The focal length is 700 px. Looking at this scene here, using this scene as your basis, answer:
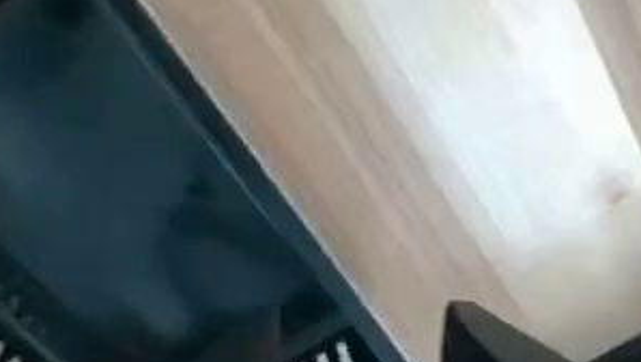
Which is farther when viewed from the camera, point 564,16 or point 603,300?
point 603,300

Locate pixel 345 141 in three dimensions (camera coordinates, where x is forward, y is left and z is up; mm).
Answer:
(197, -7, 11)

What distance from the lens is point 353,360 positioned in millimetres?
223

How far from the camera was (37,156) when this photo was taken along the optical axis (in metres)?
0.186

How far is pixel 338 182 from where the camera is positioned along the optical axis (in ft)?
0.663

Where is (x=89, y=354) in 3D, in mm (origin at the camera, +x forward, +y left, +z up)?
(216, 74, -55)

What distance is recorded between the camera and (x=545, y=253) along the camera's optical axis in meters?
0.222

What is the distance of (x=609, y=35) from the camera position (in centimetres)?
19.3

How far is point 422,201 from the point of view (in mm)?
208

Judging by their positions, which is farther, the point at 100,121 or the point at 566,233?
the point at 566,233

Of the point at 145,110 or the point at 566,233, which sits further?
the point at 566,233

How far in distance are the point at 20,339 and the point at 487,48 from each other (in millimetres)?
162

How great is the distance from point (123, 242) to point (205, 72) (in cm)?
5.6

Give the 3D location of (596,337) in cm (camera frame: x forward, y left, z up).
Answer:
(24.0, -9.5, -5.4)

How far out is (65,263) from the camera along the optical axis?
7.92 inches

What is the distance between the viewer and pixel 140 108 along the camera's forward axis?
18.4 cm

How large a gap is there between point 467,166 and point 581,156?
0.034m

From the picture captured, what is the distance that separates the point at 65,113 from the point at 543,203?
141mm

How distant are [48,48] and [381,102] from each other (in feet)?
0.290

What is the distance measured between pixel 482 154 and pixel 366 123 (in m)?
0.036

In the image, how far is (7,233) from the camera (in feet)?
0.640
